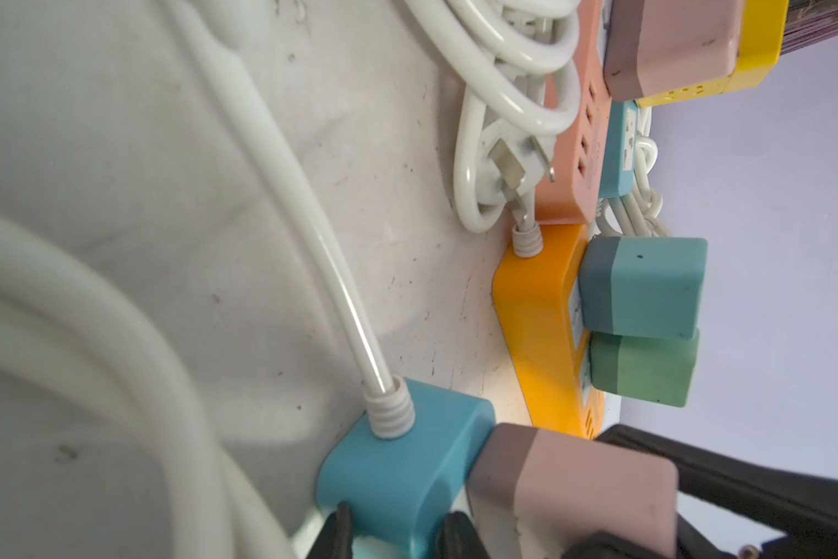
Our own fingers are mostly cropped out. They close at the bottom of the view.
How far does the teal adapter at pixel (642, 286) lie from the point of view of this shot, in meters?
0.161 m
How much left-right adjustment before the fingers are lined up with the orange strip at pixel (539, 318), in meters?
0.064 m to the right
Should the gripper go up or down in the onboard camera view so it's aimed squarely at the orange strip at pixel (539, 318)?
up
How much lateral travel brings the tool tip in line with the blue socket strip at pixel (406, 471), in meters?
0.001 m to the right
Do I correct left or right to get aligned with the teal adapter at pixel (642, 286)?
right
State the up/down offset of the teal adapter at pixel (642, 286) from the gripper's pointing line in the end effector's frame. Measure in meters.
0.028 m up
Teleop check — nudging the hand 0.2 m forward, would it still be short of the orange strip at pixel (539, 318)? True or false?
false
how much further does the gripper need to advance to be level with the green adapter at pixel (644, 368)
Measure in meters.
0.101 m
